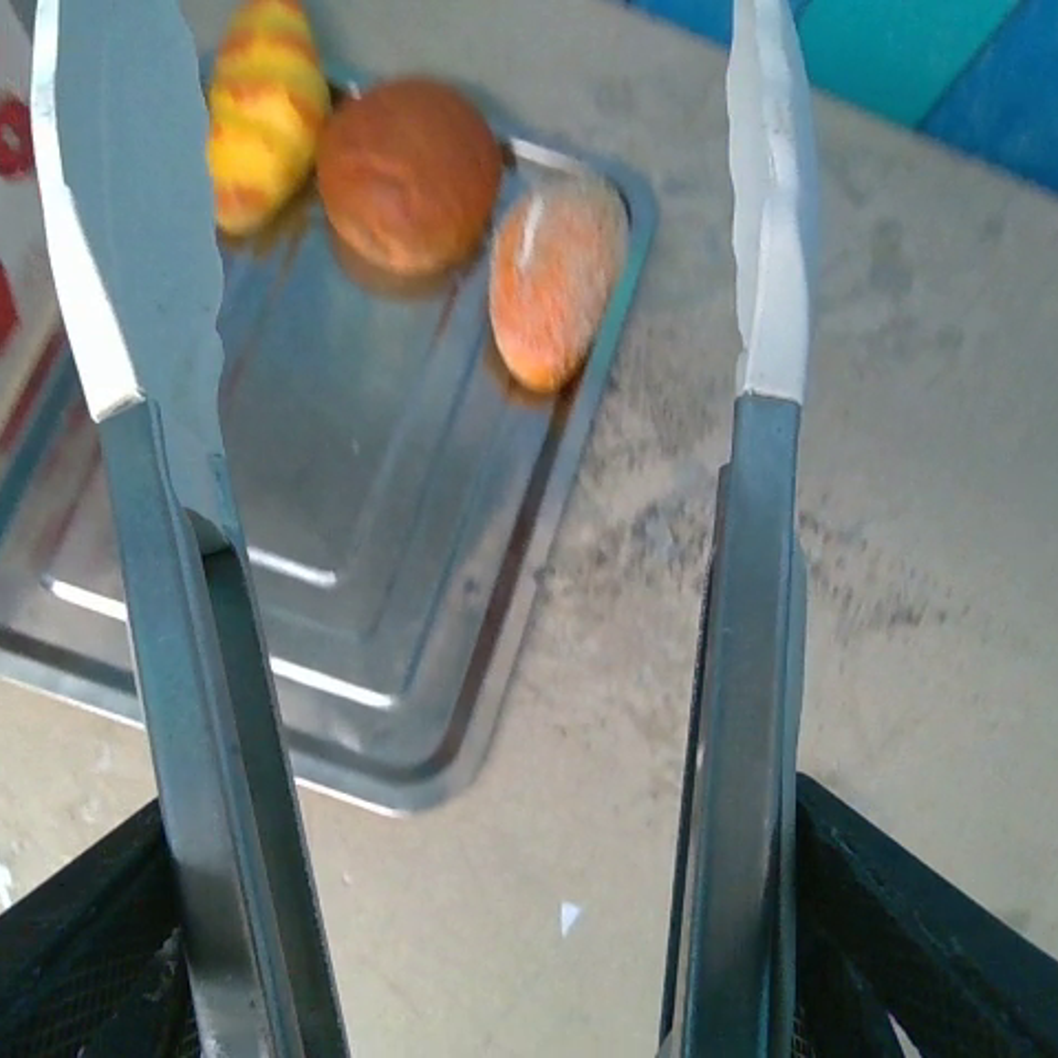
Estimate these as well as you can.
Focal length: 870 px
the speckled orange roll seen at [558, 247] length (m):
0.100
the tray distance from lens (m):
0.419
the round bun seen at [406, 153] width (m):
0.088
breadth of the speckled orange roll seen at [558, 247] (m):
0.059
